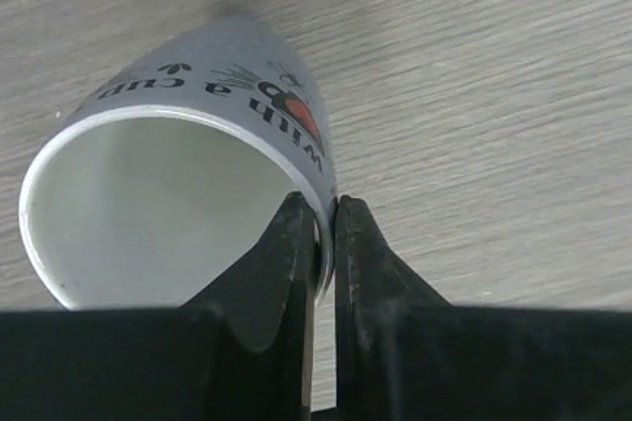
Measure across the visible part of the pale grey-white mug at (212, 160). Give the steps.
Real size ≈ 6.5 cm
Endpoints: (26, 173), (330, 152)
Apparent size = √((330 - 26)² + (173 - 152)²) = 305 px
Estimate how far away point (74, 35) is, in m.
0.235
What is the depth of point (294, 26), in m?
0.232
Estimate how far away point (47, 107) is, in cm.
24.7
